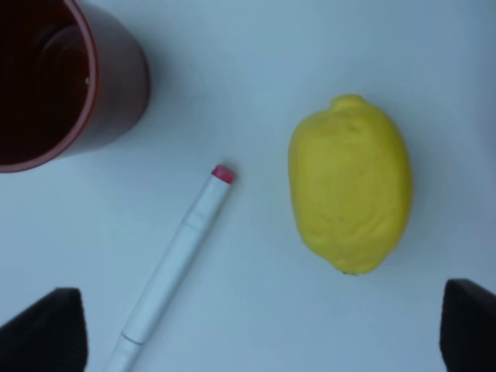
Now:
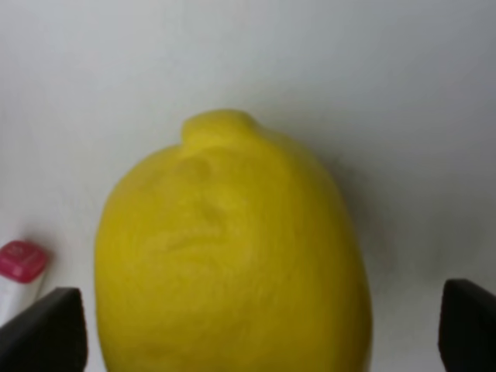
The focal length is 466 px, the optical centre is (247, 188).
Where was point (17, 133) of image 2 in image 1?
[228, 109]
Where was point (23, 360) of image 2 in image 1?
on the gripper
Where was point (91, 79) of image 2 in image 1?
[271, 83]
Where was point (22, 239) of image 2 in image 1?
[220, 165]
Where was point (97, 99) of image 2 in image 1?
[272, 93]
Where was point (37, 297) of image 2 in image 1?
[226, 197]
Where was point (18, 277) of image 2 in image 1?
[225, 181]
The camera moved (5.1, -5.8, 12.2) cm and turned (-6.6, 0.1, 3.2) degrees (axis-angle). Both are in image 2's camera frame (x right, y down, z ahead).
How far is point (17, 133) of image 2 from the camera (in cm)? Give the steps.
In image 1: (228, 109)
Lens distortion: small
Without the rotation = (228, 109) rotated by (6.6, -0.1, -3.2) degrees = (221, 54)
Disparity in x = 221 - 17 = 204 px
Pixels from centre = 221 - 247 = -26 px
Depth = (focal length * move right - pixels from centre * move ahead) / disparity = (466 * 5.1 - (-26) * 12.2) / 204 = (2376.6 - (-317.2)) / 204 = 2693.8 / 204 = 13.2 cm
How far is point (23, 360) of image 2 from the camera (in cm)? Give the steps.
In image 1: it moves with the camera, so can't triangulate
Estimated depth: about 9.1 cm
